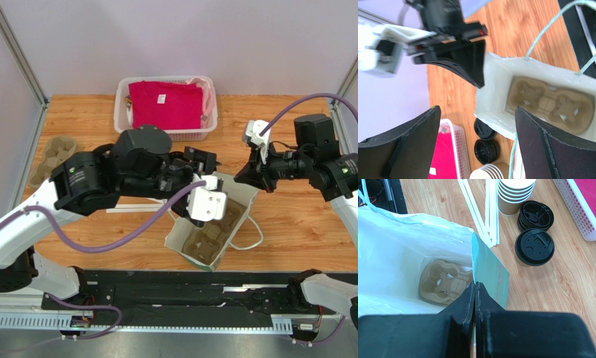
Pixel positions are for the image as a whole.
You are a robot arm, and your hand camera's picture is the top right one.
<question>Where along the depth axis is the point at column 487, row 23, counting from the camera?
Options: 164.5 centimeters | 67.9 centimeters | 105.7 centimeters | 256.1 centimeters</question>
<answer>67.9 centimeters</answer>
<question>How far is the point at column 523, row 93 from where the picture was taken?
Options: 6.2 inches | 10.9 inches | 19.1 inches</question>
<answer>19.1 inches</answer>
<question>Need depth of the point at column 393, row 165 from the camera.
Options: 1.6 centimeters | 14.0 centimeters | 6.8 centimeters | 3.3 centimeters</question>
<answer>6.8 centimeters</answer>
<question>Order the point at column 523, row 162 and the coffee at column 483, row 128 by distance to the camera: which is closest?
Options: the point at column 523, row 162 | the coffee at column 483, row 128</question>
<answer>the point at column 523, row 162</answer>
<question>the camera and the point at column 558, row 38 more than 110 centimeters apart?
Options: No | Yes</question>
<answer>No</answer>
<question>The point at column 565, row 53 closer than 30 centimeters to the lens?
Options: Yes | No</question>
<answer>No</answer>
